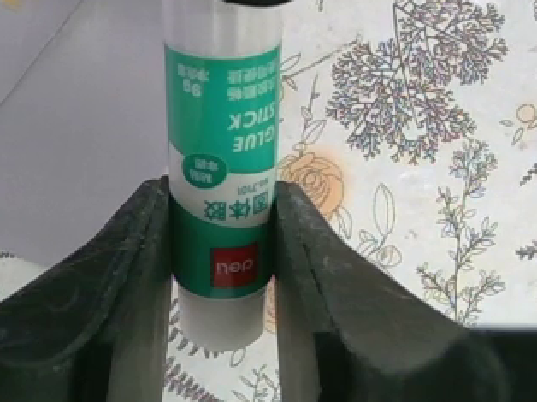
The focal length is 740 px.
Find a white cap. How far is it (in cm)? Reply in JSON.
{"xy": [223, 324], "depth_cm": 13.3}
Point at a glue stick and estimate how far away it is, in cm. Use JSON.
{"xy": [223, 36], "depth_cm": 12.1}
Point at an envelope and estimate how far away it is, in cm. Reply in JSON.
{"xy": [26, 144], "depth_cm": 29.7}
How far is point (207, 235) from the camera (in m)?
0.131
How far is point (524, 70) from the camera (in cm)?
28.9
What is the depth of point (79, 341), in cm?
7.1
